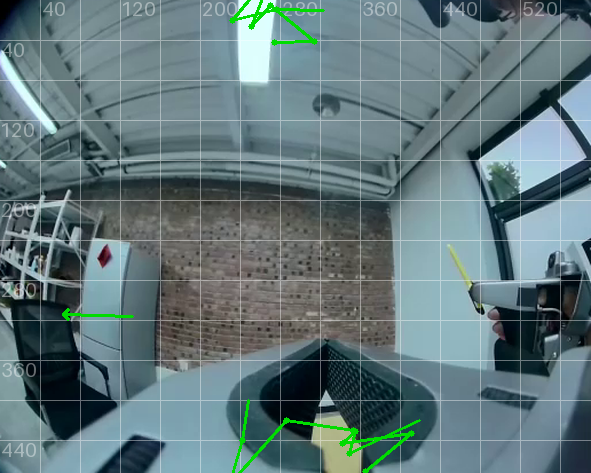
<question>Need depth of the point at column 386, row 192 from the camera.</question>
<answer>181 centimetres</answer>
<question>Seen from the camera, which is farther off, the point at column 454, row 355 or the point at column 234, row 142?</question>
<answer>The point at column 234, row 142</answer>
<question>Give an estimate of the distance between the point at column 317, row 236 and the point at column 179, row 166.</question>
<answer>166 centimetres</answer>
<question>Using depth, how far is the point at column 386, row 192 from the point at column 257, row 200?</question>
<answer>147 centimetres</answer>
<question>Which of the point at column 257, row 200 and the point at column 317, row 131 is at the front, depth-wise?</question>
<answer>The point at column 317, row 131</answer>
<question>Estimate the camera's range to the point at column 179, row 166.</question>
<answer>167 centimetres</answer>
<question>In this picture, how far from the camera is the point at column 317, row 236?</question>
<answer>185 centimetres</answer>
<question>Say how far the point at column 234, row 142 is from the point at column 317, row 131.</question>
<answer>83 centimetres</answer>
